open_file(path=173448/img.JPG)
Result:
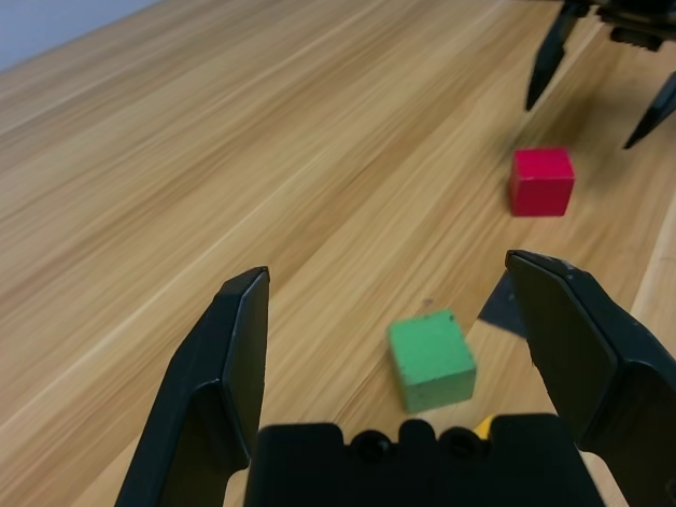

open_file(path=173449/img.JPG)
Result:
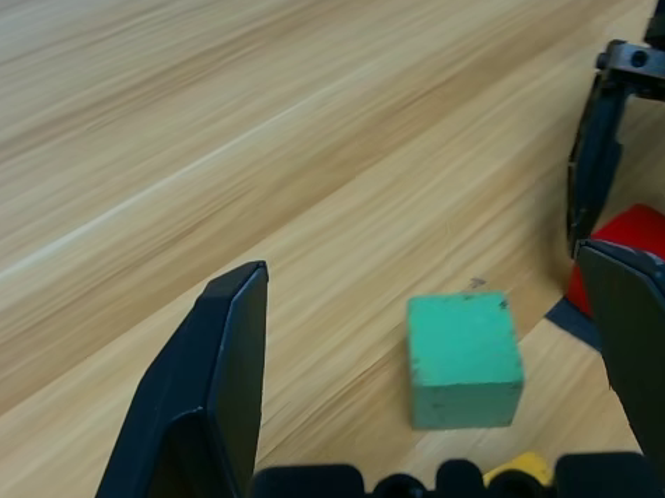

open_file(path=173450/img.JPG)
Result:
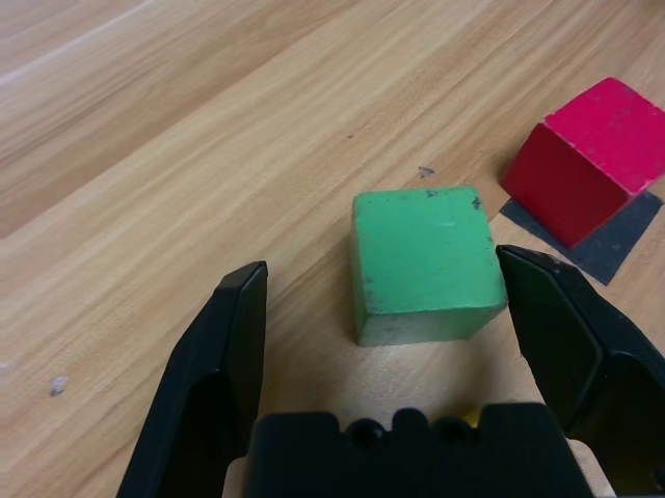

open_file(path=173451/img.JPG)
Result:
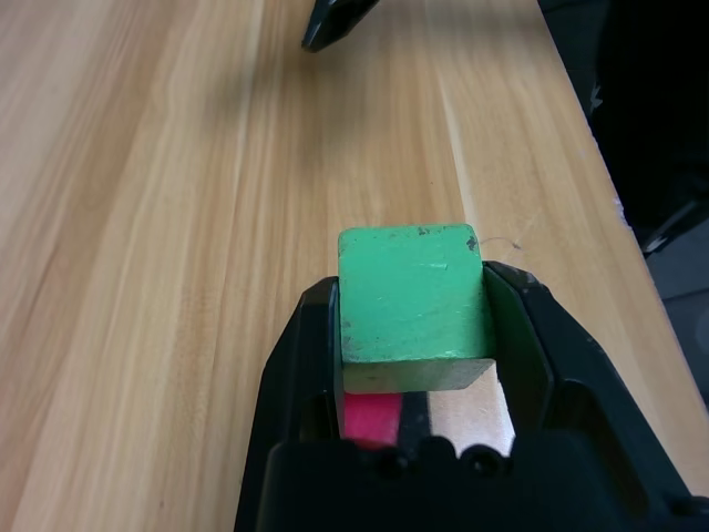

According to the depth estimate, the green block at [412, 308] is 124 millimetres from the camera.
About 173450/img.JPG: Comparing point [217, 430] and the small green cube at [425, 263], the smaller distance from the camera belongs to point [217, 430].
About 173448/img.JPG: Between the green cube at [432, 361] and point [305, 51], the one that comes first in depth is the green cube at [432, 361].
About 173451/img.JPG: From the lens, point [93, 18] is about 343 millimetres away.
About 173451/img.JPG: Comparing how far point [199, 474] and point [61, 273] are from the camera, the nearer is point [199, 474].
